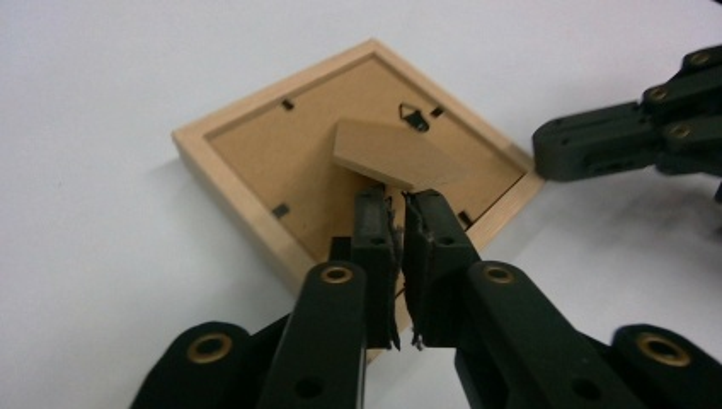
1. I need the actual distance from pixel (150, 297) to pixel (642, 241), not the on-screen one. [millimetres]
approximately 240 millimetres
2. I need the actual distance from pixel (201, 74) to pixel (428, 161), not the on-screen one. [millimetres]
approximately 155 millimetres
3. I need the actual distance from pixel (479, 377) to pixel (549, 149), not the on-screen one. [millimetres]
approximately 114 millimetres
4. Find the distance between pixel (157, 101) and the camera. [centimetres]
approximately 20.3 centimetres
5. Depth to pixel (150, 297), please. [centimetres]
approximately 14.8 centimetres
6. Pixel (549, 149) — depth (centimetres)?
approximately 15.3 centimetres
